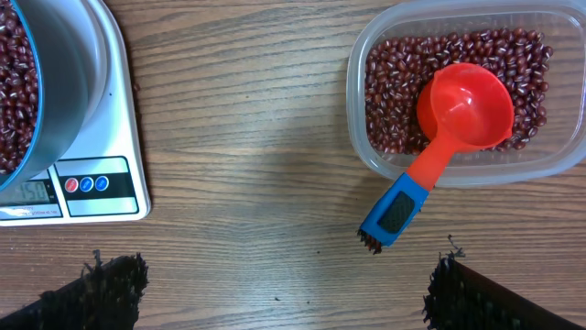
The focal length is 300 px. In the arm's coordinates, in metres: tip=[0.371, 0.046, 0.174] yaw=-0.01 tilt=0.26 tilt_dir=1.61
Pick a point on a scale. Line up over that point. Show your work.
Scale: at (90, 188)
Spot straight below the gripper: (294, 168)
Error right in the picture ~ -0.183 m
Error up in the picture ~ -0.018 m
Picture right, in the arm's axes = (cos(yaw), sin(yaw)) = (cos(-0.01), sin(-0.01)) = (1.000, -0.010)
Picture up, in the arm's axes = (-sin(yaw), cos(yaw)) = (0.010, 1.000)
Move = error right * picture right + error up * picture up = -0.183 * (1.000, -0.010) + (-0.018) * (0.010, 1.000) = (-0.183, -0.016) m
New position = tip + move = (0.371, 0.046) + (-0.183, -0.016) = (0.188, 0.030) m
Length of the move = sqrt((-0.183)**2 + (-0.016)**2) = 0.184 m
Lined up before the move (within 0.02 m)? 0.184 >= 0.02, so no
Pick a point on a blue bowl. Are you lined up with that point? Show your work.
Blue bowl: at (58, 56)
Spot straight below the gripper: (294, 168)
Error right in the picture ~ -0.145 m
Error up in the picture ~ 0.084 m
Picture right, in the arm's axes = (cos(yaw), sin(yaw)) = (cos(-0.01), sin(-0.01)) = (1.000, -0.010)
Picture up, in the arm's axes = (-sin(yaw), cos(yaw)) = (0.010, 1.000)
Move = error right * picture right + error up * picture up = -0.145 * (1.000, -0.010) + 0.084 * (0.010, 1.000) = (-0.144, 0.085) m
New position = tip + move = (0.371, 0.046) + (-0.144, 0.085) = (0.227, 0.131) m
Length of the move = sqrt((-0.144)**2 + 0.085**2) = 0.167 m
Lined up (within 0.02 m)? 0.167 >= 0.02, so no
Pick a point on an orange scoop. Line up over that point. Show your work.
Orange scoop: at (464, 104)
Spot straight below the gripper: (294, 168)
Error right in the picture ~ 0.128 m
Error up in the picture ~ 0.057 m
Picture right, in the arm's axes = (cos(yaw), sin(yaw)) = (cos(-0.01), sin(-0.01)) = (1.000, -0.010)
Picture up, in the arm's axes = (-sin(yaw), cos(yaw)) = (0.010, 1.000)
Move = error right * picture right + error up * picture up = 0.128 * (1.000, -0.010) + 0.057 * (0.010, 1.000) = (0.129, 0.056) m
New position = tip + move = (0.371, 0.046) + (0.129, 0.056) = (0.500, 0.102) m
Length of the move = sqrt(0.129**2 + 0.056**2) = 0.141 m
Lined up before the move (within 0.02 m)? 0.141 >= 0.02, so no
